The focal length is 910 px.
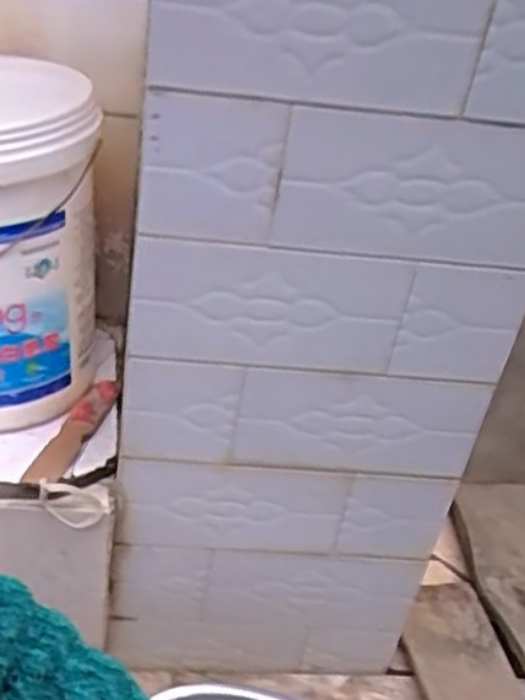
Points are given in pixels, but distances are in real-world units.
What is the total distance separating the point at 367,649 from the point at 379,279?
57.6 centimetres

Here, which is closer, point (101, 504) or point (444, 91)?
point (444, 91)

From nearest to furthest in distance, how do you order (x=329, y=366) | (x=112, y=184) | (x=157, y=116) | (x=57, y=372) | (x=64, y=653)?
(x=64, y=653) → (x=157, y=116) → (x=329, y=366) → (x=57, y=372) → (x=112, y=184)

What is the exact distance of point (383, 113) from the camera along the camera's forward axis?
833mm

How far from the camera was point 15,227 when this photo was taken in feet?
3.105

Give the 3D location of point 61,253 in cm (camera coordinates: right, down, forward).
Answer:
(-22.4, -10.7, 101.0)

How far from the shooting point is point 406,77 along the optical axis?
0.812 m

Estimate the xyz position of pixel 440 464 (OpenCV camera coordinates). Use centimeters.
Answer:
(20.7, 13.4, 106.4)

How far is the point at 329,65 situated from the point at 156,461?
0.462 meters

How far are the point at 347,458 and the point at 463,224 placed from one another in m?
0.301

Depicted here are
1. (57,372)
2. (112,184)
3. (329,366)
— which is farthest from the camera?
(112,184)

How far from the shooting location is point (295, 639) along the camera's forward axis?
1.206m

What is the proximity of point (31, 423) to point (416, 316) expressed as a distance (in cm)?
47.2

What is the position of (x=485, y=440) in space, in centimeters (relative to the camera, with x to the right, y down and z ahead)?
(37.4, 15.4, 155.4)

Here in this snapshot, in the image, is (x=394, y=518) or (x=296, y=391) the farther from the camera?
(x=394, y=518)

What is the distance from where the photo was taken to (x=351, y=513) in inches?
43.13

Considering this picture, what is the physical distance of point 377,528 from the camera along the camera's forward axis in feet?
3.660

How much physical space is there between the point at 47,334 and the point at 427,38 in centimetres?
51.9

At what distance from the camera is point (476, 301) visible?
956mm

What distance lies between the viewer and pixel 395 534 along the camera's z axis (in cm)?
112.2

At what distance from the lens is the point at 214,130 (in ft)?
2.669

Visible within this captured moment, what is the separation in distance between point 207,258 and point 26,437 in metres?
0.356
